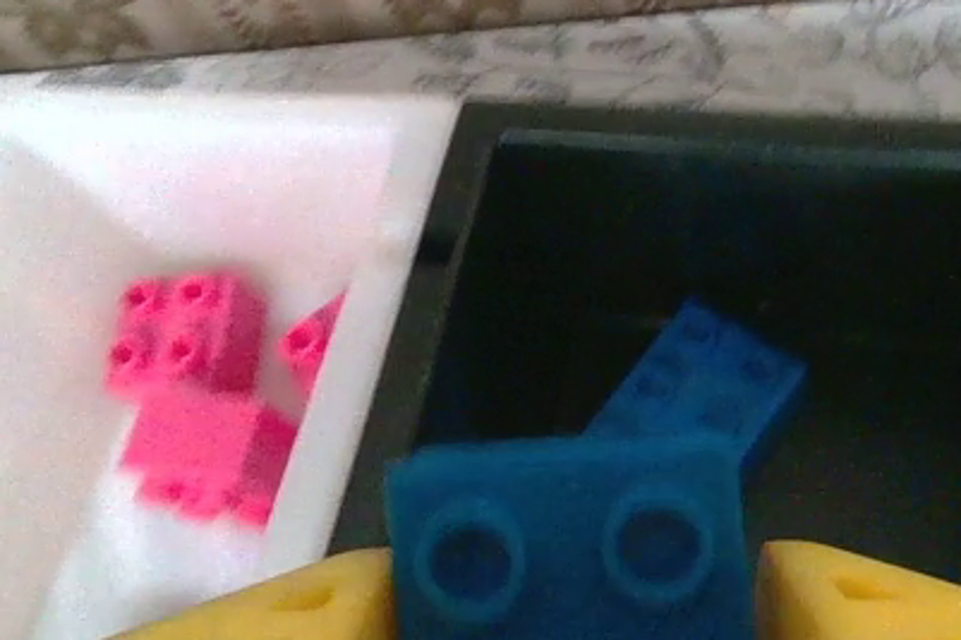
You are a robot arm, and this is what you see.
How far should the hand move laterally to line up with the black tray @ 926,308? Right 7.3 cm.
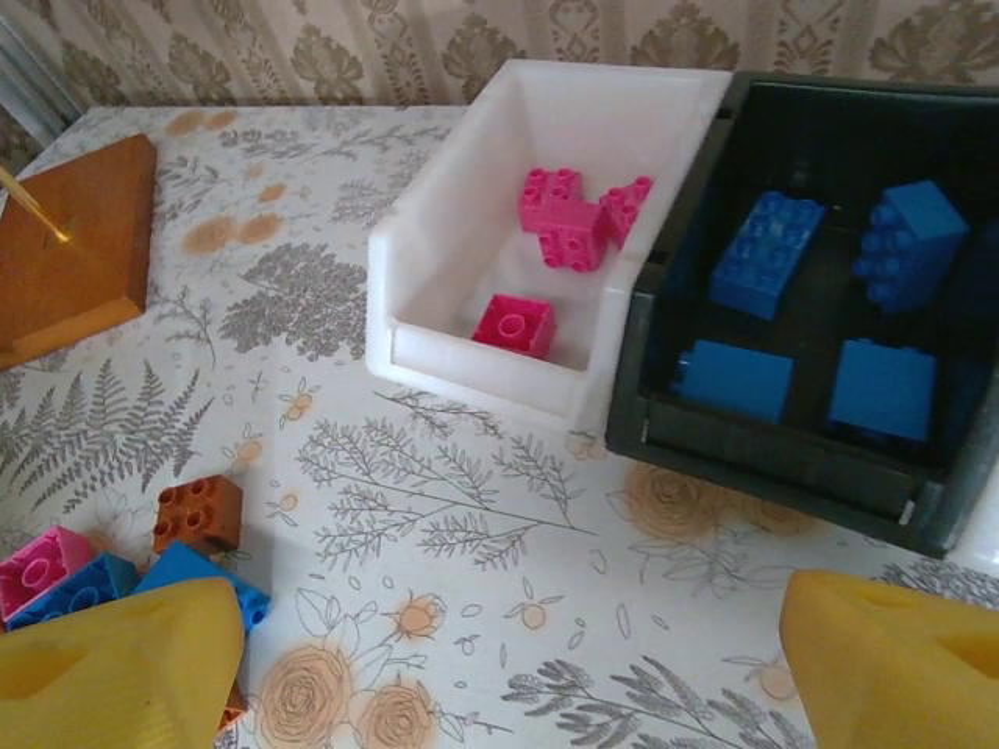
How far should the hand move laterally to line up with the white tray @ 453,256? Left 2.6 cm.
